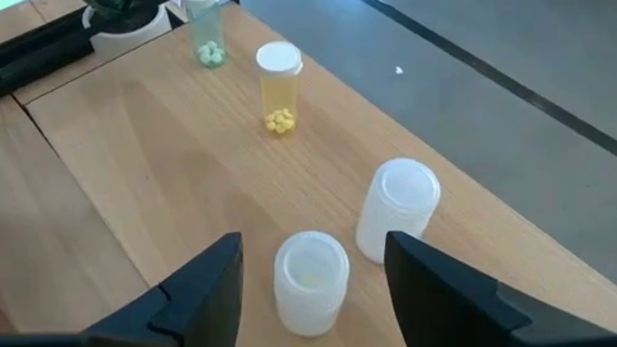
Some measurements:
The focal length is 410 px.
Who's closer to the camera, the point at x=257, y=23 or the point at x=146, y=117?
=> point at x=146, y=117
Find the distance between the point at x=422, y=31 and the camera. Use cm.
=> 192.3
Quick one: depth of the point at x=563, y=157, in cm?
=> 155.8
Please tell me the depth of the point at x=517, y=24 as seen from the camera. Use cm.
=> 197.3
